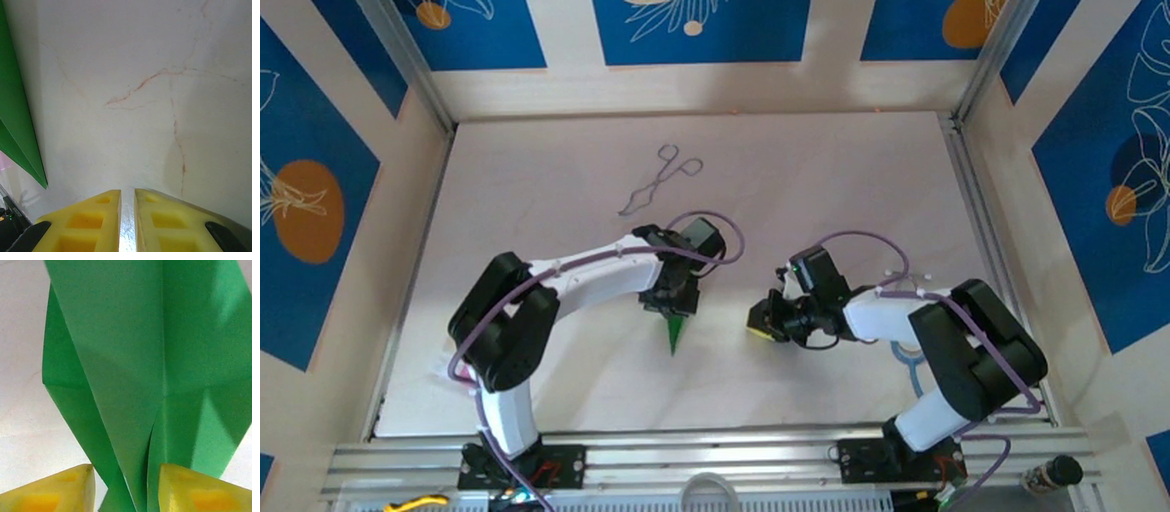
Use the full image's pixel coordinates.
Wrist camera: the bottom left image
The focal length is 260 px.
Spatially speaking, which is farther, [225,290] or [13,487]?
[13,487]

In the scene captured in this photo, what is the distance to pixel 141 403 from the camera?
0.293ft

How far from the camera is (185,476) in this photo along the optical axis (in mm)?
79

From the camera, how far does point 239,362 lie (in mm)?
99

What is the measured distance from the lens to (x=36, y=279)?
105 mm

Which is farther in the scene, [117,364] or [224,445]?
[224,445]

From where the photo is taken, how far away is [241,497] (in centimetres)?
6.6

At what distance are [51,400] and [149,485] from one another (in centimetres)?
5.9

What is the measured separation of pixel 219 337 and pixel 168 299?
2.4 centimetres

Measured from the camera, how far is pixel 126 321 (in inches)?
3.01

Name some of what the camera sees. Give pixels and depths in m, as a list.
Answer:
- paper plane (173,343): 0.099 m

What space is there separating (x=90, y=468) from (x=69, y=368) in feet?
0.139

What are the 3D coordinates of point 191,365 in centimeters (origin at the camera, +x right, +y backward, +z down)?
(2.5, -10.0, -0.8)

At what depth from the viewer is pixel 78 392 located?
0.109 m

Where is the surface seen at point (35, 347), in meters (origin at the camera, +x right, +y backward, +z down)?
(-0.041, -0.113, -0.017)

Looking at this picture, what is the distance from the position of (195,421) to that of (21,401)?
8.0 centimetres

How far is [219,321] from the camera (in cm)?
9.5
